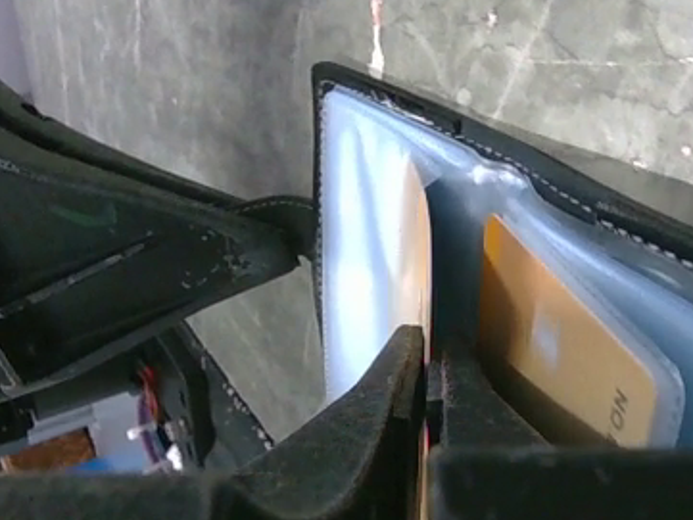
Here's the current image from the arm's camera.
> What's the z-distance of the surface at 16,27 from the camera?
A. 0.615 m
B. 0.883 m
A
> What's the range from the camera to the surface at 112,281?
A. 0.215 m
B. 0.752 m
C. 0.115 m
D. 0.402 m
A
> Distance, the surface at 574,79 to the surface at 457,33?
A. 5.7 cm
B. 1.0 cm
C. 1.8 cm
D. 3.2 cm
D
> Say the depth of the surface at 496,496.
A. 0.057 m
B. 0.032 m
B
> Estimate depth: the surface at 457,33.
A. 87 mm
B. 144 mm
B
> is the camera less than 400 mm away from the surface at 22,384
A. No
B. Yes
B
